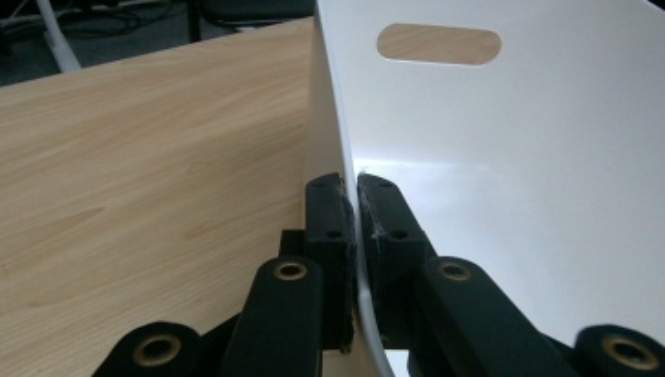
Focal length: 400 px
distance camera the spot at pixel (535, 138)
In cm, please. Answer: 28.8 cm
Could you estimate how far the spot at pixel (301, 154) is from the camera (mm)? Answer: 328 mm
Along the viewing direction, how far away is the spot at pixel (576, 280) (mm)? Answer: 248 mm
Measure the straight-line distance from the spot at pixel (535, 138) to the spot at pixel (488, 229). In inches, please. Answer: 2.9 in
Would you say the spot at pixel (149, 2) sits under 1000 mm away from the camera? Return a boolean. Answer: False
